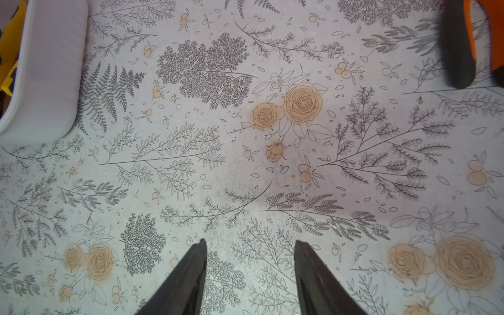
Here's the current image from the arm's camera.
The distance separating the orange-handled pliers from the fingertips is 23.7 centimetres.
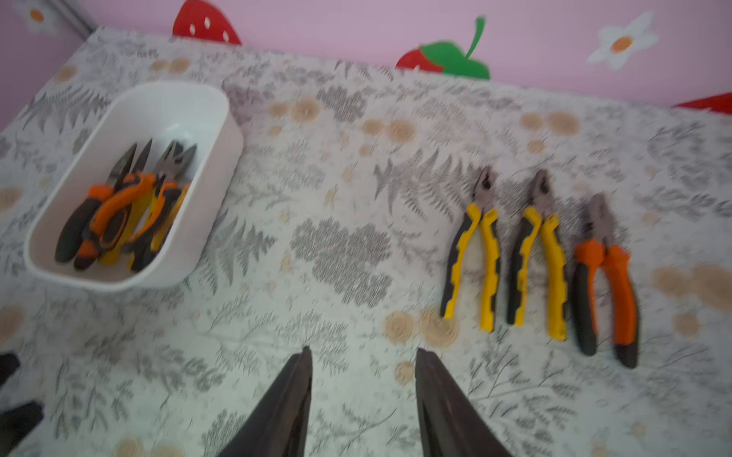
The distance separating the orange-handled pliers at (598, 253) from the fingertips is 29.7 centimetres.
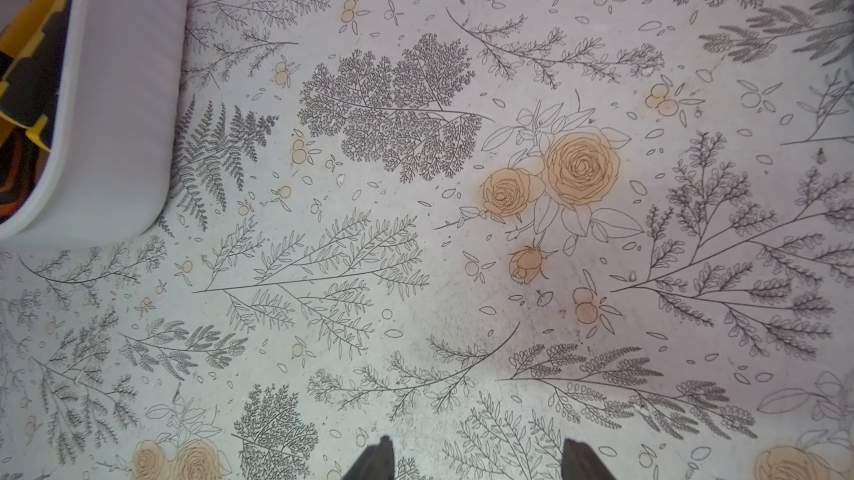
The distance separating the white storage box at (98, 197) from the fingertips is 27.0 centimetres.
